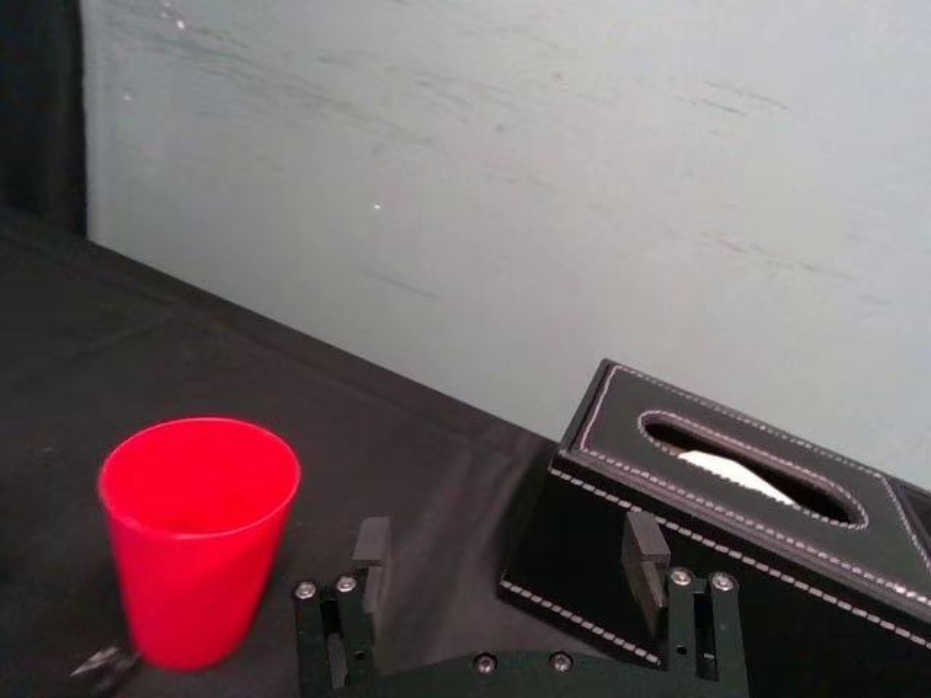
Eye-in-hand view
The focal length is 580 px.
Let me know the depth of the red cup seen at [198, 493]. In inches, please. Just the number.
9.5
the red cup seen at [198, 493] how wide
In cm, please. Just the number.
5.8
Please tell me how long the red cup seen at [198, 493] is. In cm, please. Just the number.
9.2
